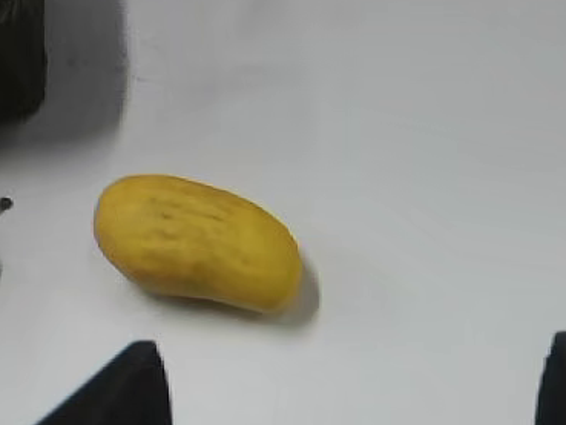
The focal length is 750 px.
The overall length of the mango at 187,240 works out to 10 cm.
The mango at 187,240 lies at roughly 36 cm from the camera.
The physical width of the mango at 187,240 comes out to 6 cm.
